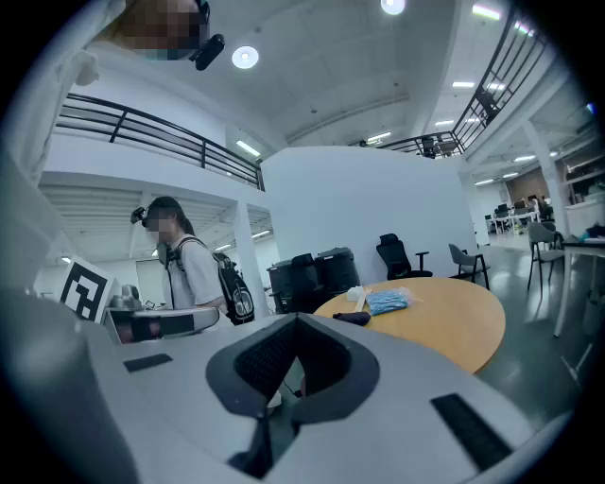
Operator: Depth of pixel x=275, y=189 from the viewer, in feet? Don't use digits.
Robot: Ten feet
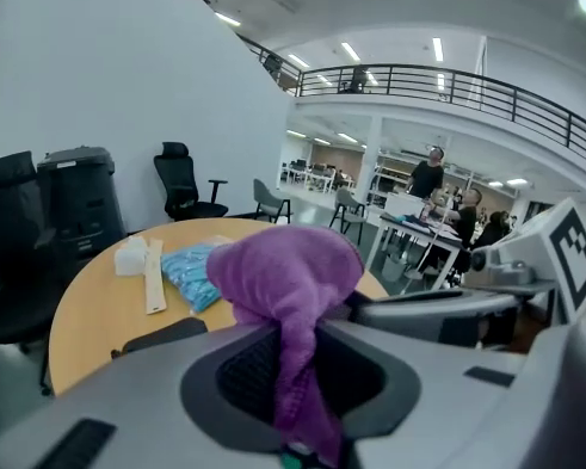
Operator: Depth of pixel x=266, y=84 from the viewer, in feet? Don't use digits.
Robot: Seven feet
